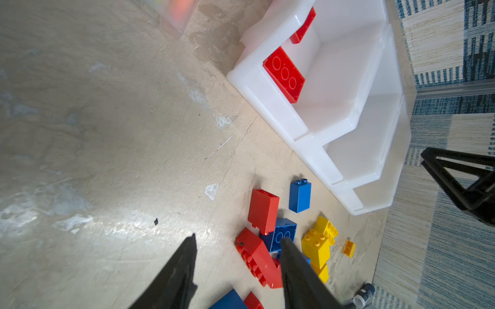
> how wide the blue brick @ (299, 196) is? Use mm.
about 33 mm
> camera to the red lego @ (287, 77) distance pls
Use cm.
about 19.7 cm
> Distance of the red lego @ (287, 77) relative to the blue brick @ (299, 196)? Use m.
about 0.156 m
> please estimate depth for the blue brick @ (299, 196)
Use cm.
about 25.4 cm
